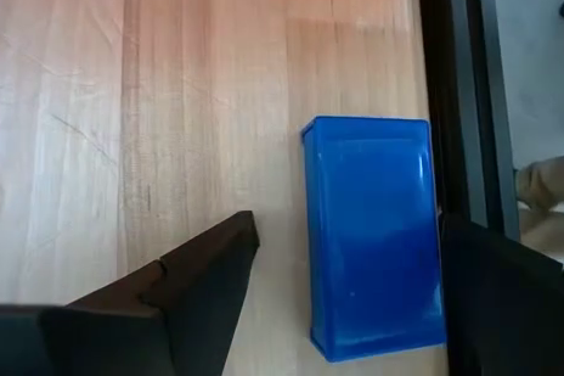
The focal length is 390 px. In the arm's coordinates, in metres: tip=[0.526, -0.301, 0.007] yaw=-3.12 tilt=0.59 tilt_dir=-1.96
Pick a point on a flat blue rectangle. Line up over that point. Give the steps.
Flat blue rectangle: pixel (374, 236)
Going straight down, the gripper lands at: (344, 229)
Error right in the picture ≈ 0.004 m
Error up in the picture ≈ -0.002 m
Picture right, in the arm's axes = (cos(yaw), sin(yaw)) = (cos(-3.12), sin(-3.12)) = (-1.000, -0.022)
Picture up, in the arm's axes = (-sin(yaw), cos(yaw)) = (0.022, -1.000)
Move = error right · picture right + error up · picture up = 0.004 · (-1.000, -0.022) + (-0.002) · (0.022, -1.000) = (-0.004, 0.002) m
Target = tip + move = (0.526, -0.301) + (-0.004, 0.002) = (0.522, -0.299) m
Distance to move = √((-0.004)² + 0.002²) = 0.004 m
Lined up to begin with (within 0.02 m)? 0.004 < 0.02, so yes
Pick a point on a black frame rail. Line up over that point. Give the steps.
Black frame rail: pixel (466, 121)
Going straight down, the gripper lands at: (344, 229)
Error right in the picture ≈ 0.043 m
Error up in the picture ≈ 0.034 m
Picture right, in the arm's axes = (cos(yaw), sin(yaw)) = (cos(-3.12), sin(-3.12)) = (-1.000, -0.022)
Picture up, in the arm's axes = (-sin(yaw), cos(yaw)) = (0.022, -1.000)
Move = error right · picture right + error up · picture up = 0.043 · (-1.000, -0.022) + 0.034 · (0.022, -1.000) = (-0.042, -0.035) m
Target = tip + move = (0.526, -0.301) + (-0.042, -0.035) = (0.484, -0.336) m
Distance to move = √((-0.042)² + (-0.035)²) = 0.055 m
Lined up to begin with (within 0.02 m)? 0.055 ≥ 0.02, so no
